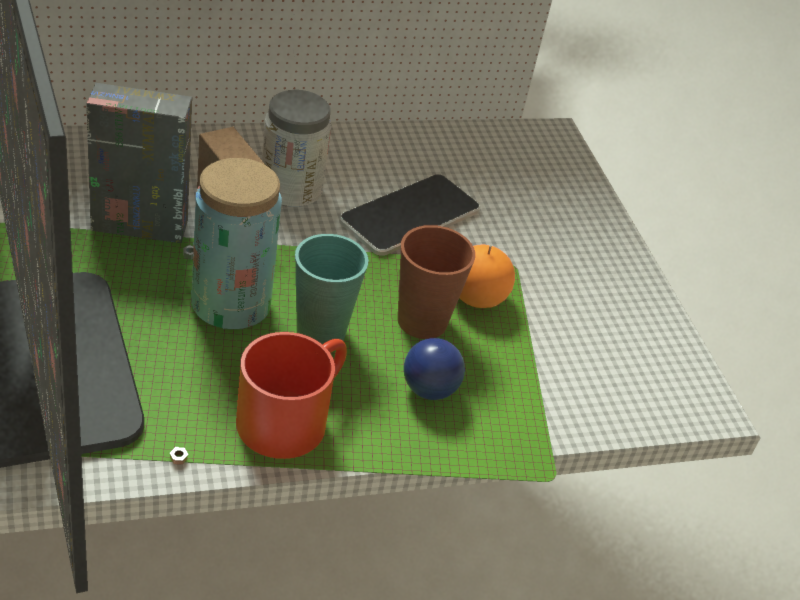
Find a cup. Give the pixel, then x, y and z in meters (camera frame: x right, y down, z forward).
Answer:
(427, 288), at (0.026, -0.011, 1.107)

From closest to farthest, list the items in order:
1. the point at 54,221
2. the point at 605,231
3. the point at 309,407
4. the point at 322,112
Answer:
1. the point at 54,221
2. the point at 309,407
3. the point at 322,112
4. the point at 605,231

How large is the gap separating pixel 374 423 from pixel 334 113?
2.141 feet

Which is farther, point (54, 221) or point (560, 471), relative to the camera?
point (560, 471)

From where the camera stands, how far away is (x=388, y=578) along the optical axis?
1865 millimetres

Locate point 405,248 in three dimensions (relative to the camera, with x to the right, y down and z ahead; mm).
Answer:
(5, -49, 1130)

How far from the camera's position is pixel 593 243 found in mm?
1317

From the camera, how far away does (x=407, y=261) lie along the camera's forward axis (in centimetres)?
110.0

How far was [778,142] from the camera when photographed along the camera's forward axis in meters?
3.001

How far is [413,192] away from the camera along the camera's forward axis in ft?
4.333

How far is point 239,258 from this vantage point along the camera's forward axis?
106.5 cm

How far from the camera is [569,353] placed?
3.869 feet

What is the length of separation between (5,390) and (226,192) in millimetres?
256

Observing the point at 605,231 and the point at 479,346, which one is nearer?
the point at 479,346

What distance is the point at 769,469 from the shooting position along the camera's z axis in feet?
7.090

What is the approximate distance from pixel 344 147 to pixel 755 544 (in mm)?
1108

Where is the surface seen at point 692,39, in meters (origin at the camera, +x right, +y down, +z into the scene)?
(0.825, -0.735, 3.339)

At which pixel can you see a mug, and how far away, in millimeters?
(286, 376), 1066 millimeters

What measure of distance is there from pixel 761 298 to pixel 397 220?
146.9 cm
